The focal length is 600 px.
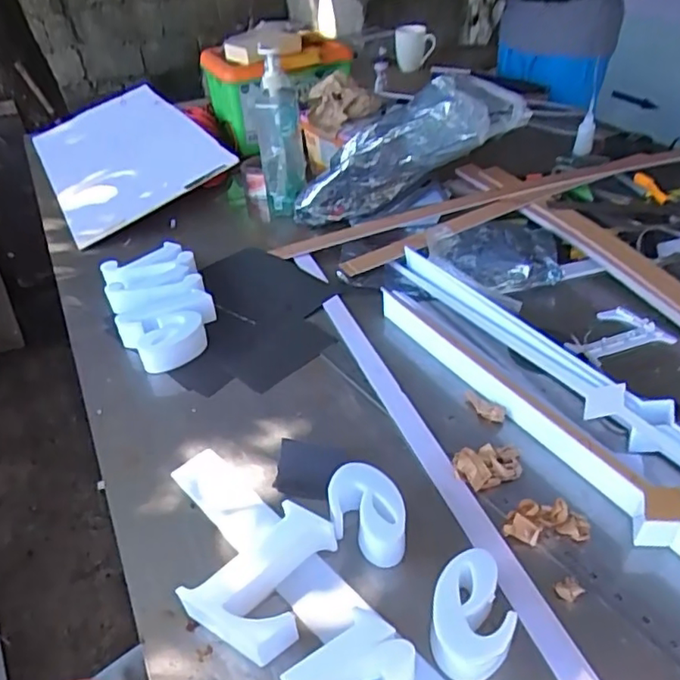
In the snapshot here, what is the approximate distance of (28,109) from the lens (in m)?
2.437

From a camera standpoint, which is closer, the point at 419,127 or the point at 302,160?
the point at 419,127

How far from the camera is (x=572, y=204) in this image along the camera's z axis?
3.253ft

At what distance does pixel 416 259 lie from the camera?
3.015 feet

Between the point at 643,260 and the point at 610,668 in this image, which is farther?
the point at 643,260

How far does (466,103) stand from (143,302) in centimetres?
57.7

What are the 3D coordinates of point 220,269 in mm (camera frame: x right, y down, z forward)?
(-197, -117, 994)

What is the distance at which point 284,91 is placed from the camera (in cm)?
97.9

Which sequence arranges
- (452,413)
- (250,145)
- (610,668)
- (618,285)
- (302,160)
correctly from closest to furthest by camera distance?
(610,668)
(452,413)
(618,285)
(302,160)
(250,145)

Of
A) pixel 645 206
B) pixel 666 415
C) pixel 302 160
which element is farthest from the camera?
pixel 302 160

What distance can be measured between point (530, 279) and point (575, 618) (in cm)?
48.1

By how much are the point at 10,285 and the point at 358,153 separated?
79.97 inches

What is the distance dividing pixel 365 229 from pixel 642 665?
2.410ft

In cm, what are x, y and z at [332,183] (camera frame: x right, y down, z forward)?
(-1.2, -26.7, 102.7)

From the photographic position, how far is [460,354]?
2.549 ft

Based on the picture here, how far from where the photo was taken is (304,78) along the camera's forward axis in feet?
4.028

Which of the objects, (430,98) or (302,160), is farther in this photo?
(302,160)

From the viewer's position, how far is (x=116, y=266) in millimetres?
962

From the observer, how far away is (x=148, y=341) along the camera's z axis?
79.2 centimetres

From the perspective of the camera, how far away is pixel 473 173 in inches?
45.08

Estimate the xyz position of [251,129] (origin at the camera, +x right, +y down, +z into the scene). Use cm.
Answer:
(-19.2, -45.9, 130.9)

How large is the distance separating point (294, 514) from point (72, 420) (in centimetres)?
140.9

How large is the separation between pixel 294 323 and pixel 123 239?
0.423 metres
